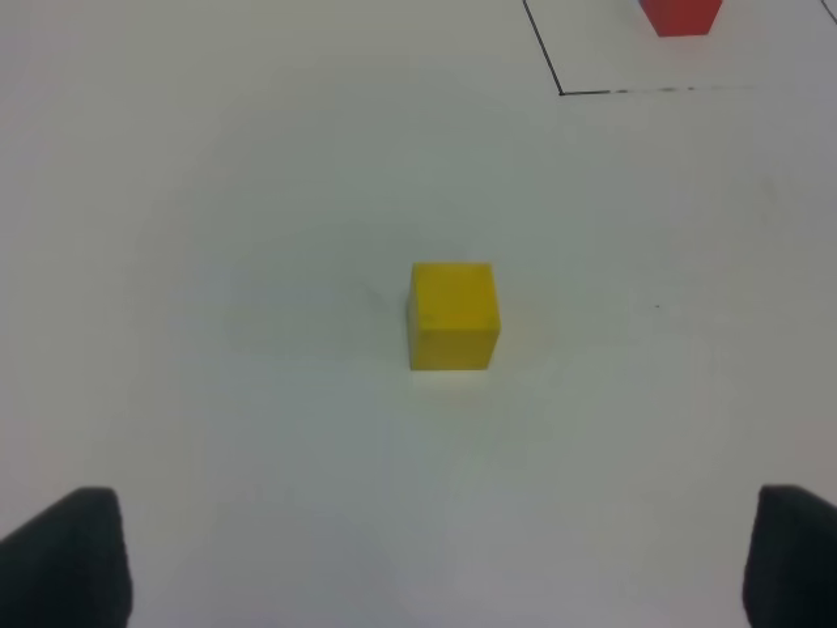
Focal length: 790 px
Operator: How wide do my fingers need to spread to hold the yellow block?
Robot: approximately 4.3 cm
